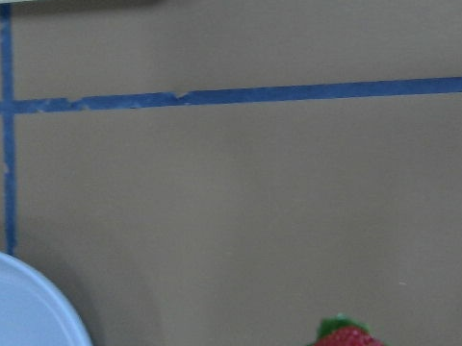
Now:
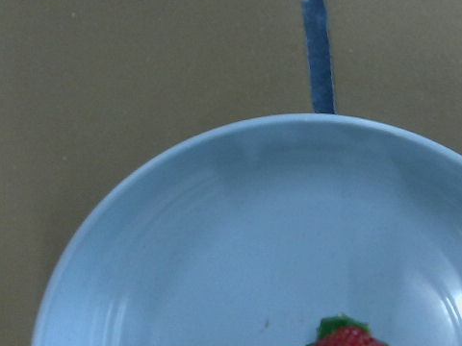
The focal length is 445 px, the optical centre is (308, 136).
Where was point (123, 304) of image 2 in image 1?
out of view
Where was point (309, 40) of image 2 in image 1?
[3, 196]
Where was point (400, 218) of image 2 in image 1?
[33, 300]
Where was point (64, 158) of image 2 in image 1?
out of view
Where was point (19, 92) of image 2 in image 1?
out of view
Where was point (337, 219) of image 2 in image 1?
[3, 296]
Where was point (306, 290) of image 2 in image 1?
out of view
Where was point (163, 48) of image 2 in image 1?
out of view
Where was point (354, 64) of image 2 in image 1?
[23, 212]
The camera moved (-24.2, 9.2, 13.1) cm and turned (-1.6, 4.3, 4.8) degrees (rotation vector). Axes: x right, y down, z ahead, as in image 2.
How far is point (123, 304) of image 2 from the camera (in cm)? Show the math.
Same point in image 1: out of view, so can't triangulate
Estimated depth ≈ 17.0 cm
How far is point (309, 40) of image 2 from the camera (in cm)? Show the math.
Same point in image 1: (3, 196)
Lens distortion: small
With the camera's turn undone = (3, 196) rotated by (1.6, -4.3, -4.8) degrees = (-41, 214)
Shift in x = -41 − 309 = -350 px
Pixels from centre = -41 − 308 = -349 px
Depth = (focal length × move right − pixels from centre × move ahead) / shift = (445 × (-24.2) − (-349) × 13.1) / (-350) = (-10769 − (-4571.9)) / (-350) = -6197.1 / (-350) = 17.7 cm
